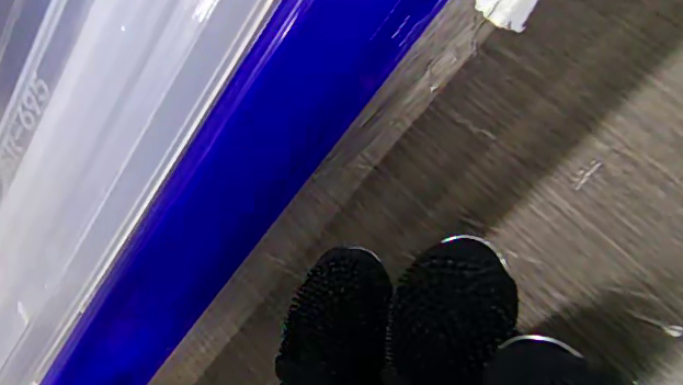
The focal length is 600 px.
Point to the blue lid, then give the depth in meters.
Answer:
[285, 114], 0.103 meters

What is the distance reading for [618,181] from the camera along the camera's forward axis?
0.116 m

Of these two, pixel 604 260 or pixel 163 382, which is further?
pixel 163 382

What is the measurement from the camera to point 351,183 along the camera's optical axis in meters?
0.135

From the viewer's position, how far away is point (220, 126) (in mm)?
97

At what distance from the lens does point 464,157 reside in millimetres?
125

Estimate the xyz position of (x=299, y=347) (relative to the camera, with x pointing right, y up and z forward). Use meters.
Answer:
(-0.008, -0.031, 0.119)

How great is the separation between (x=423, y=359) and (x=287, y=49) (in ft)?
0.178

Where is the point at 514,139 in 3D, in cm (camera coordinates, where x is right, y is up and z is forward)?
(3.1, 0.9, 12.2)

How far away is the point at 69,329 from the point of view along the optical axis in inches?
4.45

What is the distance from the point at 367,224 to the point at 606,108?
4.7cm

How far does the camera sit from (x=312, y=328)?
0.118 meters

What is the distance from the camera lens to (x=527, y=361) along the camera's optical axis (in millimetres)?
93

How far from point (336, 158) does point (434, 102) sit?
0.076 ft

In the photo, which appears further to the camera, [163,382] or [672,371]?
[163,382]

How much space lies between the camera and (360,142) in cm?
13.4

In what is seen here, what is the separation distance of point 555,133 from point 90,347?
0.098 metres
